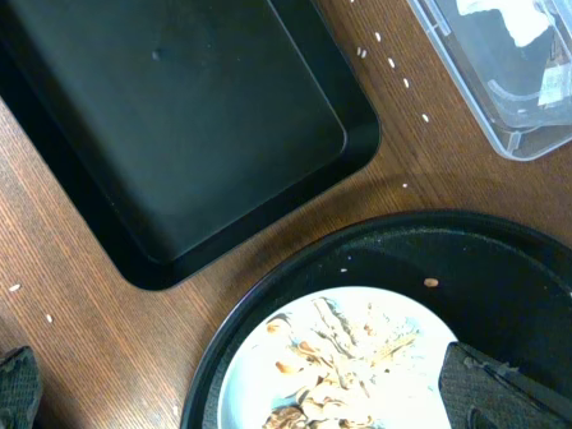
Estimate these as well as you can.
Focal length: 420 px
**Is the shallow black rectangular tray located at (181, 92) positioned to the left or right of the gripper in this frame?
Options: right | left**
left

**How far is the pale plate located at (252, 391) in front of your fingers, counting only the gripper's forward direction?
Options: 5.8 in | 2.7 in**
5.8 in

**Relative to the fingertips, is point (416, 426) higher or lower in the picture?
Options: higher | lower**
lower

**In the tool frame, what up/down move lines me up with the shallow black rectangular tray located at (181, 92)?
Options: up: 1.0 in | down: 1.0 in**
up: 1.0 in

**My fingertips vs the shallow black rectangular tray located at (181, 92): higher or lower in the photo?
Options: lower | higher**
lower

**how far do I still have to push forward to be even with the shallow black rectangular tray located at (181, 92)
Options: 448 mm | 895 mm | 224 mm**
224 mm

